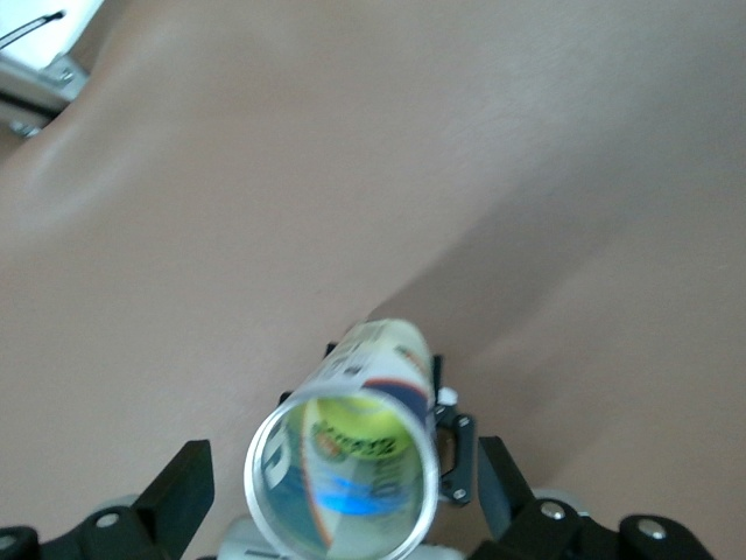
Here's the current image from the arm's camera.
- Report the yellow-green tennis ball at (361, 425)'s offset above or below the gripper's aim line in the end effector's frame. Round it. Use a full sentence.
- The TCP, moving up or down in the tool frame to center on the yellow-green tennis ball at (361, 425), needs to go 0.03 m down.
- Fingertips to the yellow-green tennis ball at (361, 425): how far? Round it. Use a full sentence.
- The yellow-green tennis ball at (361, 425) lies roughly 0.10 m from the fingertips.
